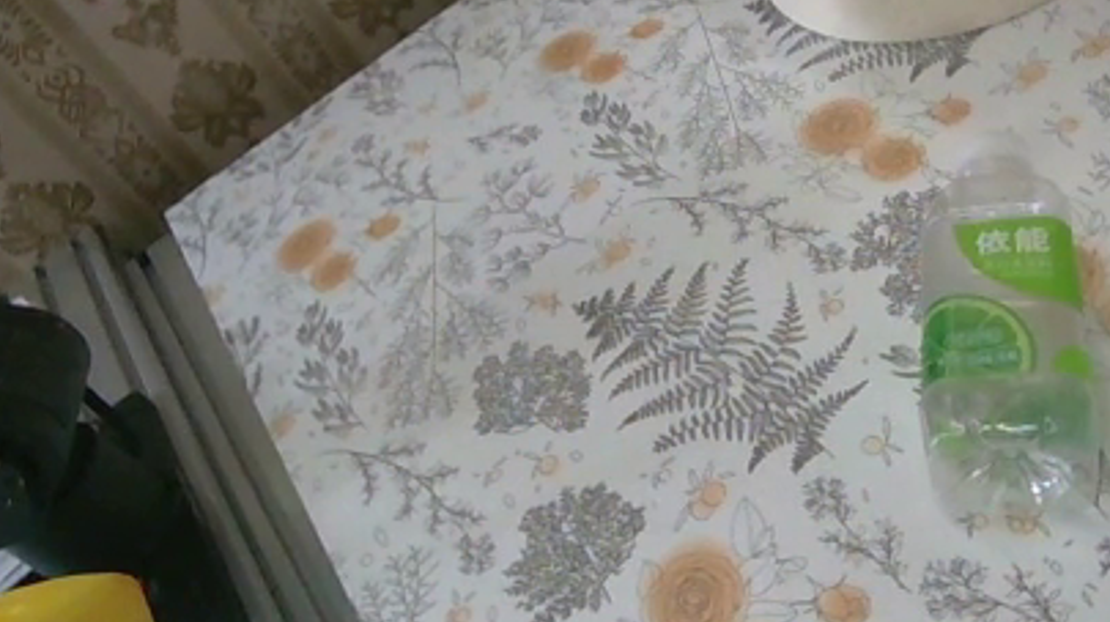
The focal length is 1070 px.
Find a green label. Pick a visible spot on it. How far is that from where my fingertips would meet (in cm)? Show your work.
Where the fingertips would meet: at (687, 620), depth ≈ 9.3 cm
Green label: at (1029, 256), depth ≈ 38.7 cm
Ahead = object depth - fingertip depth = 38.7 - 9.3 = 29.4 cm
Right of the fingertips ≈ 12.7 cm
Down from the fingertips ≈ -2.0 cm
Distance = sqrt(ahead^2 + right^2 + down^2) = sqrt(29.4^2 + 12.7^2 + (-2.0)^2) = 32.1 cm
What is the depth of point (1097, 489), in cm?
37.3
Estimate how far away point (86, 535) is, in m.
0.469
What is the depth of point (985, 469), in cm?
36.2
